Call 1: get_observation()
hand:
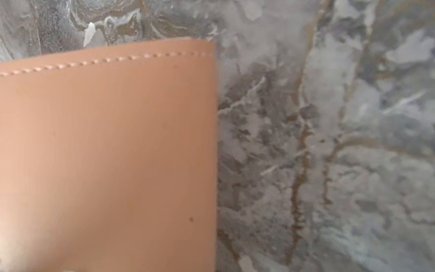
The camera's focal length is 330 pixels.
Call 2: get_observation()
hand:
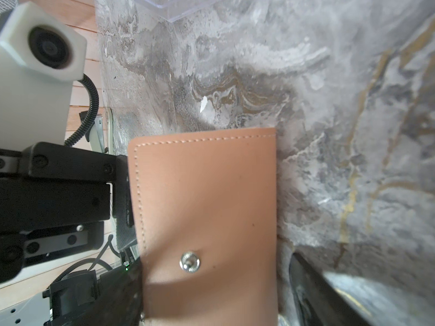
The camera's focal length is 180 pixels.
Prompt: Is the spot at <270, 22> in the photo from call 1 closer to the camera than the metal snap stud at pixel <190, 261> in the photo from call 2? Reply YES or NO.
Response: NO

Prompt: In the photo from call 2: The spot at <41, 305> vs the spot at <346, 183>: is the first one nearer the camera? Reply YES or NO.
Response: NO

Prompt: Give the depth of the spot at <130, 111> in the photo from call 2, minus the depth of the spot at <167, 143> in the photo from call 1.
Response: 22.2cm

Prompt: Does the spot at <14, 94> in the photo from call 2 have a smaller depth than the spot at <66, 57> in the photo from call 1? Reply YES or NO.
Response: NO

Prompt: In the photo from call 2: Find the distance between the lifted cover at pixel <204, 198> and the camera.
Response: 8.1cm

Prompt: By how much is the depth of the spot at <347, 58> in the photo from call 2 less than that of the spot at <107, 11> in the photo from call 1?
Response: 7.6cm

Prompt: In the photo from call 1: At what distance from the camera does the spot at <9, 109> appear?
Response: 7.0cm

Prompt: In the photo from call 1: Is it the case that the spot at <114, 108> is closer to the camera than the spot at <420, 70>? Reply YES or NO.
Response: YES

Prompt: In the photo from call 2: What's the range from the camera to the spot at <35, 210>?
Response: 10.6cm

